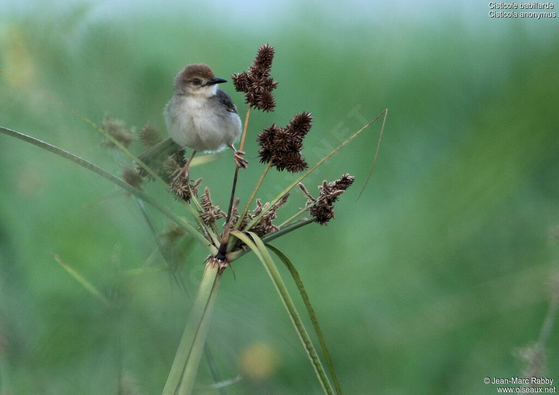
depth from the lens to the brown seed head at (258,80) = 49.8 centimetres.
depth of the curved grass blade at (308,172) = 48.4 centimetres.
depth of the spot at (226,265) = 48.7 centimetres.
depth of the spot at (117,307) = 51.0 centimetres.
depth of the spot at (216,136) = 72.1 centimetres.
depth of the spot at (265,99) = 49.8 centimetres.
